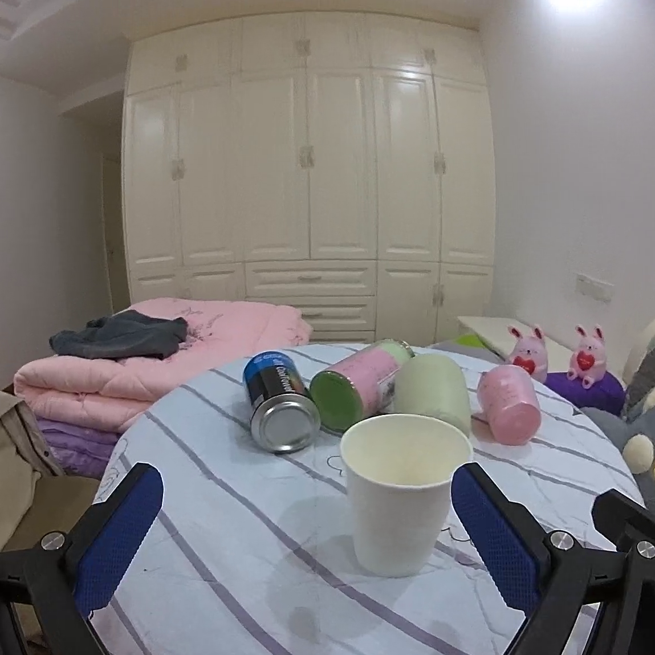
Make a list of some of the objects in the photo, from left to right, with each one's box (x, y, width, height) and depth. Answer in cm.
- pink quilt: [14, 298, 297, 134], 90.4 cm
- dark gray clothing: [50, 310, 138, 50], 104.1 cm
- white wardrobe: [123, 13, 372, 331], 180.1 cm
- black and blue can: [243, 351, 77, 102], 30.5 cm
- pink and green can: [309, 339, 106, 94], 32.7 cm
- white paper cup: [340, 414, 133, 163], 20.5 cm
- light green cup: [392, 353, 79, 82], 30.0 cm
- pink cup: [477, 364, 64, 82], 30.1 cm
- pink rabbit figurine: [506, 326, 42, 57], 68.5 cm
- pink rabbit figurine: [566, 325, 41, 64], 70.0 cm

